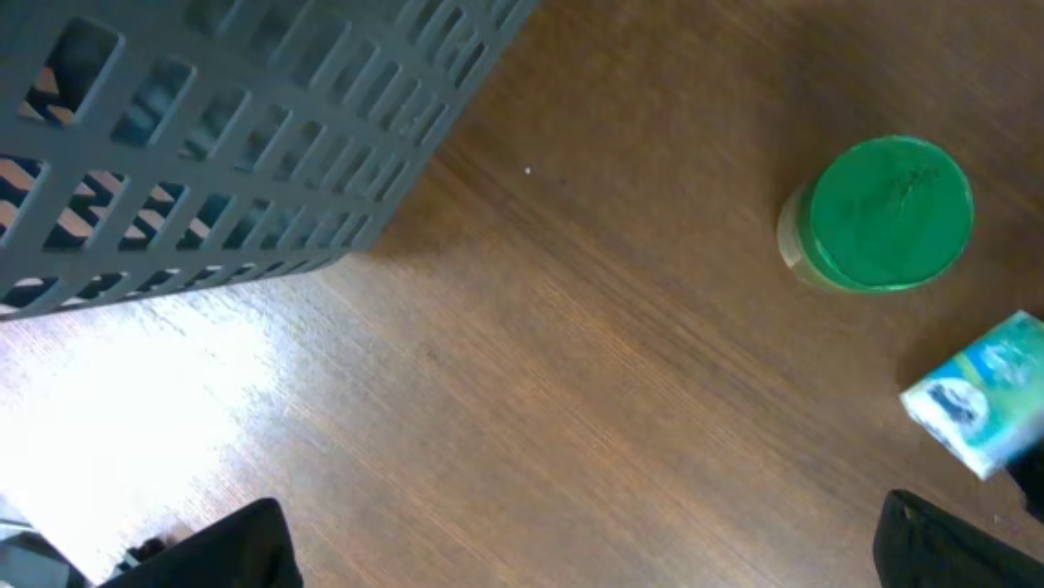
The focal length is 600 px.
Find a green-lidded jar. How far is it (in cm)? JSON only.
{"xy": [887, 211], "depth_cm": 25.1}
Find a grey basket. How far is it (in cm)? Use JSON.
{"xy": [218, 136], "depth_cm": 18.5}
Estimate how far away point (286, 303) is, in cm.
38.9
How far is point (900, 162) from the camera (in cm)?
24.9
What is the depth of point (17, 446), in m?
0.425
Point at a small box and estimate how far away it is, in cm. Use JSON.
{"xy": [1006, 391], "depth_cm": 28.7}
